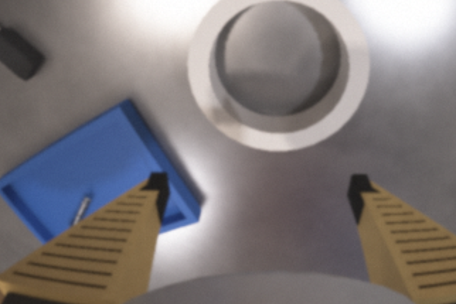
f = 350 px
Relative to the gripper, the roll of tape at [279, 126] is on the right.
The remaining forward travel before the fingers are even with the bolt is 9.4 cm.
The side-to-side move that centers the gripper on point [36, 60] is 14.7 cm to the left.
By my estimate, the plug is 18.5 cm from the camera.
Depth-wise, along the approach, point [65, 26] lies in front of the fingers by 11.0 cm.
